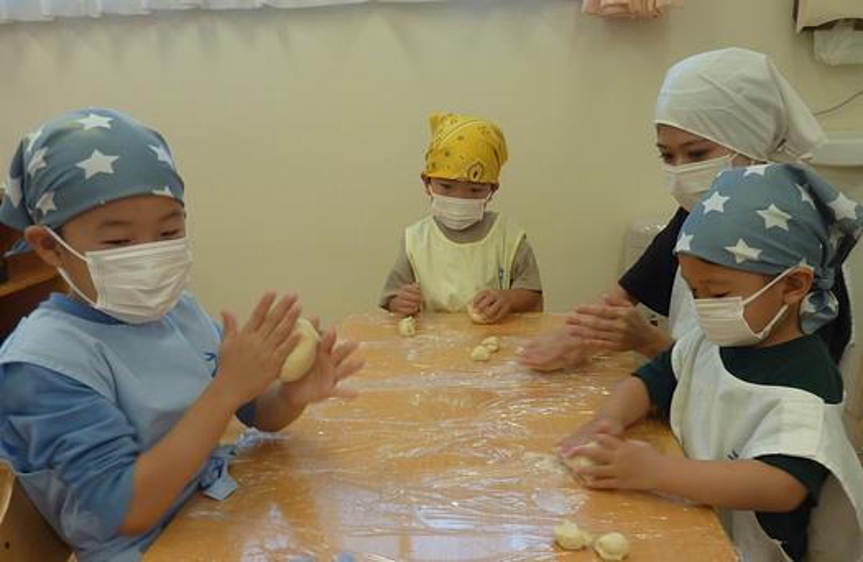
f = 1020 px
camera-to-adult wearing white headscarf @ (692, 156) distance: 1409 mm.
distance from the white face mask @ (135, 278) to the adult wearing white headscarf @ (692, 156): 763 mm.
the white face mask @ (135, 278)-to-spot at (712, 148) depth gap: 290 mm.
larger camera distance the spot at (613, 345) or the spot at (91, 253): The spot at (613, 345).
